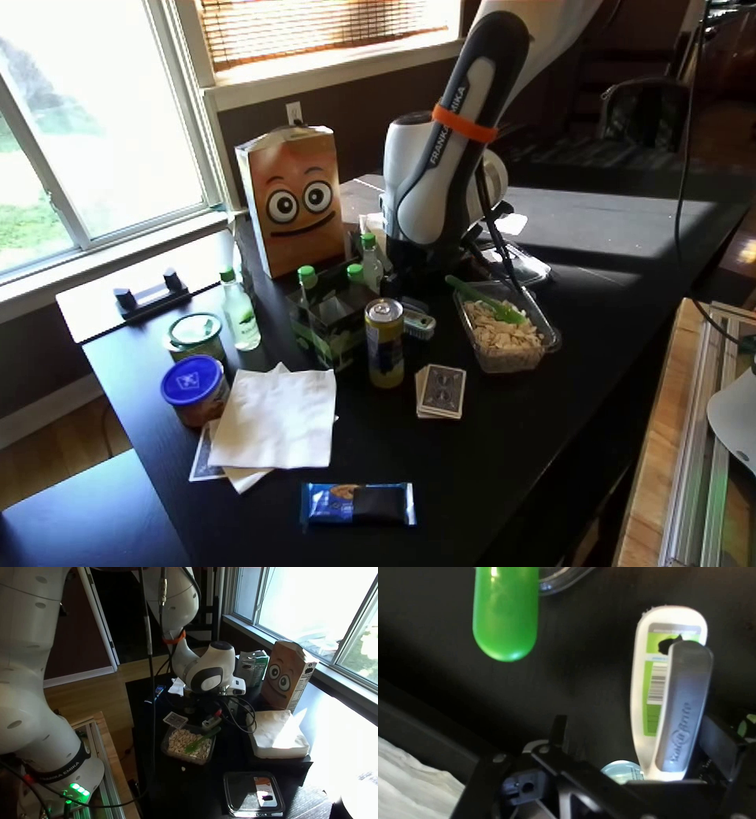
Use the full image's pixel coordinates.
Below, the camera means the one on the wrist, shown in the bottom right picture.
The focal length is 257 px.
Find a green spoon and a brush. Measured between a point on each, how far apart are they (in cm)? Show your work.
Green spoon: at (505, 612), depth ~ 8.6 cm
Brush: at (686, 707), depth ~ 11.9 cm
Difference across the image ~ 8.0 cm
Depth difference = 11.9 - 8.6 = 3.3 cm
Total distance = sqrt(difference across the image**2 + depth difference**2) = sqrt(8.0**2 + 3.3**2) = 8.7 cm
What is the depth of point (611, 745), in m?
0.209
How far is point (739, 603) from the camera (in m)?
0.163
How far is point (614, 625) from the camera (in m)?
0.170
